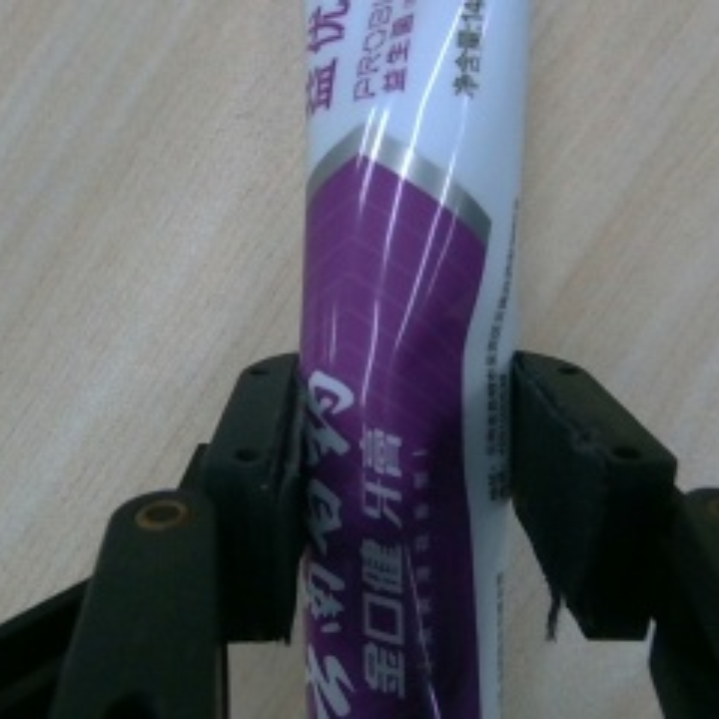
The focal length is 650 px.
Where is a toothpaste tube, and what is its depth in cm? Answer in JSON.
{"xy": [414, 64], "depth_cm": 7.5}
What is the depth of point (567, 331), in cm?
11.3
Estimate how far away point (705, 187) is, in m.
0.111
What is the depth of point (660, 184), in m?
0.111
